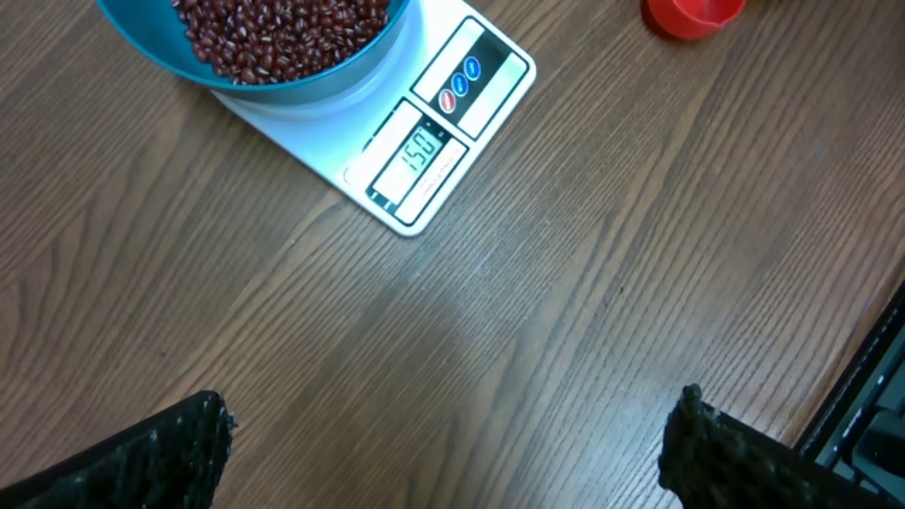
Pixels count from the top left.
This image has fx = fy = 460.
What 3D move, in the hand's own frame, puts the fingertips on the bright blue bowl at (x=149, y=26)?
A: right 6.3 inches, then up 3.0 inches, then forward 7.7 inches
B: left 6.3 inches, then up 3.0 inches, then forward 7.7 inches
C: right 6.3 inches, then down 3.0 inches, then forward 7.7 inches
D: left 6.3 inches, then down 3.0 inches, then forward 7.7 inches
B
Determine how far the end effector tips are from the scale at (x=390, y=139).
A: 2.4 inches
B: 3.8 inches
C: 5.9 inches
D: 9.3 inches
D
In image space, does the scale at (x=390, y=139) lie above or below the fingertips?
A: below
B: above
B
